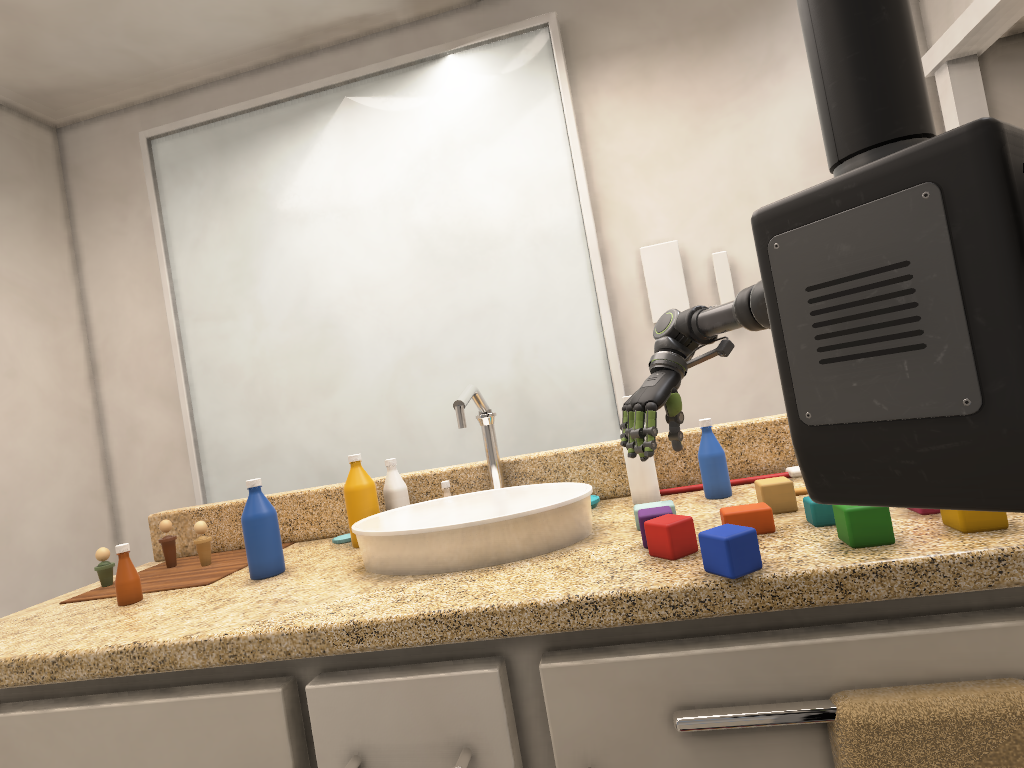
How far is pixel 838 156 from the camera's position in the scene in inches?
16.29

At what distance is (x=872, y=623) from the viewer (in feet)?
2.717

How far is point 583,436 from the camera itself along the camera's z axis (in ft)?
6.807

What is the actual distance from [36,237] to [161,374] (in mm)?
708

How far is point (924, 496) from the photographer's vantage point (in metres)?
0.365

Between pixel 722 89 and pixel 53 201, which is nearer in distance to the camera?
pixel 722 89

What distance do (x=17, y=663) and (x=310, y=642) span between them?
563 millimetres

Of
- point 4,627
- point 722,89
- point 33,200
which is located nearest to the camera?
point 4,627

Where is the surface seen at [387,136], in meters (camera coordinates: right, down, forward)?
(-0.460, -0.914, 2.206)

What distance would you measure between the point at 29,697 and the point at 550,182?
1.921 metres

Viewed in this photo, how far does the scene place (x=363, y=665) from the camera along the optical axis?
981 mm

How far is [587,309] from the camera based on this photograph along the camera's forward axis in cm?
207.2

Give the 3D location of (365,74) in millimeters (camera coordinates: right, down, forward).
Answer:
(-541, -1142, 2204)

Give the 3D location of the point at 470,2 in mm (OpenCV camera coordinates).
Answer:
(-153, -1409, 2206)

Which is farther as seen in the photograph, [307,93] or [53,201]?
[53,201]

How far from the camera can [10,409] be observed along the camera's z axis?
2153 mm

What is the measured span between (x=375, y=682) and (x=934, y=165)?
0.944 meters

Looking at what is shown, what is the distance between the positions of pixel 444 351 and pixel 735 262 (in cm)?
106.0

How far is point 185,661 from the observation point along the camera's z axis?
98.5 centimetres

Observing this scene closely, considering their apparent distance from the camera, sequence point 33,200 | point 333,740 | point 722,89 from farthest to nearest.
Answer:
point 33,200
point 722,89
point 333,740

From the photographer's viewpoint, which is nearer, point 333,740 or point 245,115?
point 333,740

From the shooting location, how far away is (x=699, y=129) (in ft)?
6.781

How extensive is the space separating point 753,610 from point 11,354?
102.30 inches
